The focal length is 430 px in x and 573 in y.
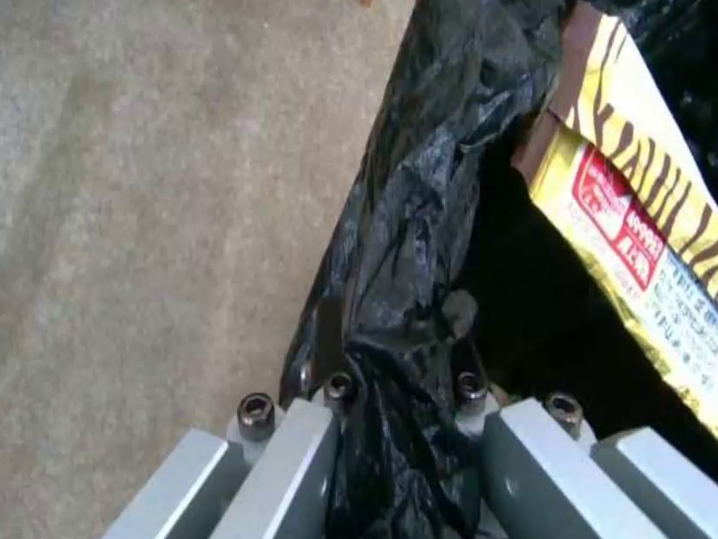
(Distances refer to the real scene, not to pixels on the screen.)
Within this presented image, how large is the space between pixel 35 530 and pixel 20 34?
383 millimetres

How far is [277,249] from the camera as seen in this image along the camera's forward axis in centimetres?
45.0

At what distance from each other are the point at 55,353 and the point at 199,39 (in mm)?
313

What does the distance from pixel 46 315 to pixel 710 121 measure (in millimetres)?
469

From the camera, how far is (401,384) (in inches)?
3.71

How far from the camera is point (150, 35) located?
49.4 centimetres

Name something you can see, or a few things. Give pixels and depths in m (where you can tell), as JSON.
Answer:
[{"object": "bin", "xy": [429, 182]}, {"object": "yellow-silver snack wrapper", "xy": [654, 260], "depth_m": 0.119}]

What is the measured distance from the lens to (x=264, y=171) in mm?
477

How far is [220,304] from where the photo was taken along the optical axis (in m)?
0.415

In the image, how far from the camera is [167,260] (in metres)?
0.414

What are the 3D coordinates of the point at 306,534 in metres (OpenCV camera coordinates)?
(-0.010, 0.038, 0.080)

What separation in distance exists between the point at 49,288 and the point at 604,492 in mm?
445

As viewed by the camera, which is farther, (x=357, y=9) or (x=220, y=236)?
(x=357, y=9)

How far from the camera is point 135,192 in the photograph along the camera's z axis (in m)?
0.427

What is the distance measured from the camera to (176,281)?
410 mm

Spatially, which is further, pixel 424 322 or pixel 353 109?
pixel 353 109

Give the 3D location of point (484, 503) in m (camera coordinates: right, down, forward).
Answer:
(0.027, 0.038, 0.091)

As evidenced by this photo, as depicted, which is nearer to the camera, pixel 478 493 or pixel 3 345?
pixel 478 493
